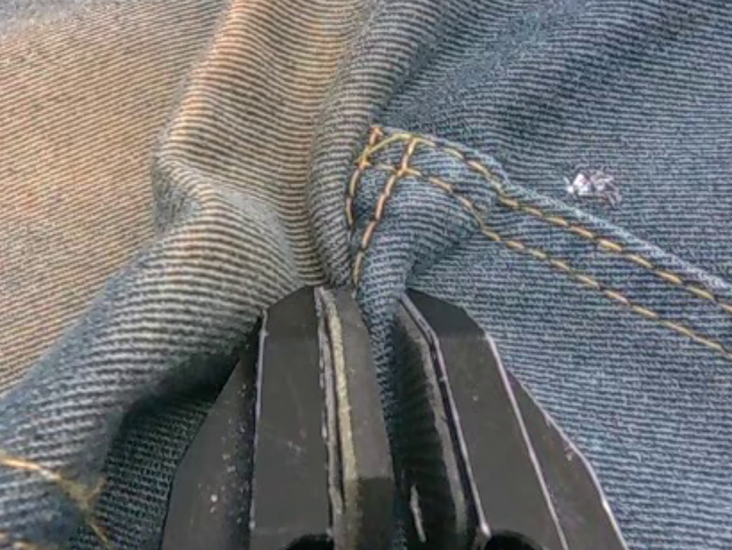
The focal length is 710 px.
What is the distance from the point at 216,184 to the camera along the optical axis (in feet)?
0.31

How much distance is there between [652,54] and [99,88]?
8.9 centimetres

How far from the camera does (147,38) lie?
118 mm

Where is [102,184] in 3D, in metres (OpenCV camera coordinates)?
(-0.042, -0.014, 0.110)

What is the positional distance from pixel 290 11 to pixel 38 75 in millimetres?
46

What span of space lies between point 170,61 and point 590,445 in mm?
88

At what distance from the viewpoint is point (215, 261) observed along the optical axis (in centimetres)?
8.6

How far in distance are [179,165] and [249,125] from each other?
0.01m

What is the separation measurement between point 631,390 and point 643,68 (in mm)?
49

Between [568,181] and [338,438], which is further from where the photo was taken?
[568,181]

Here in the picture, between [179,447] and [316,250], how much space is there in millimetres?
33

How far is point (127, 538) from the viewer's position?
7.9 cm

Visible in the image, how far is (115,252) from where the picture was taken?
10.6cm

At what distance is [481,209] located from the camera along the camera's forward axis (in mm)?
103

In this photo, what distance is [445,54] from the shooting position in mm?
109

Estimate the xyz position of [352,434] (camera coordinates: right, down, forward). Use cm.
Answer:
(-0.1, 1.5, 6.7)

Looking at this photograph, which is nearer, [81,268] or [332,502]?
[332,502]

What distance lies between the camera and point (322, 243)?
9.8 cm

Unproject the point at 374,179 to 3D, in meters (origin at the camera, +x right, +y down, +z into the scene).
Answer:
(0.001, -0.014, 0.101)

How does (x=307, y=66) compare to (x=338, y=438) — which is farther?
(x=307, y=66)

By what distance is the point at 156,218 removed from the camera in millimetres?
99
